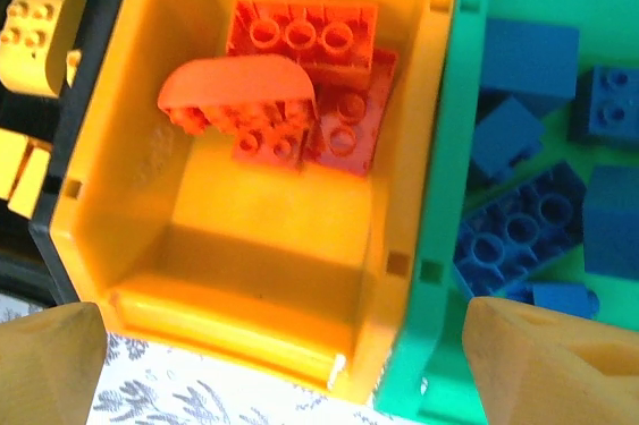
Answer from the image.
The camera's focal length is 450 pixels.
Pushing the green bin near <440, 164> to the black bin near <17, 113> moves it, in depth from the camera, farther
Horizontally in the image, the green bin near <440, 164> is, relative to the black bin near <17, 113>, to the right.
